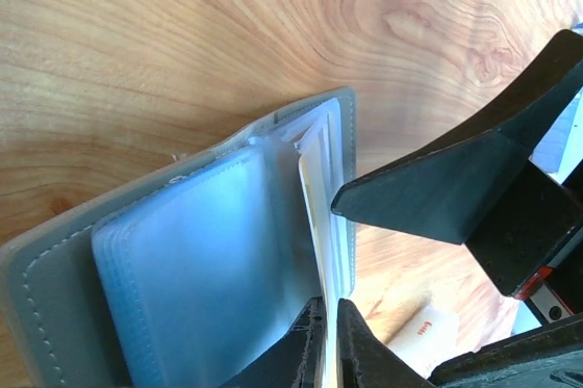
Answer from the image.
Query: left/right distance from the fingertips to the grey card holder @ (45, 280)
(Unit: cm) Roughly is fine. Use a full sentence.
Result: The sideways correction needed to align the end effector with the grey card holder @ (45, 280) is 5 centimeters left.
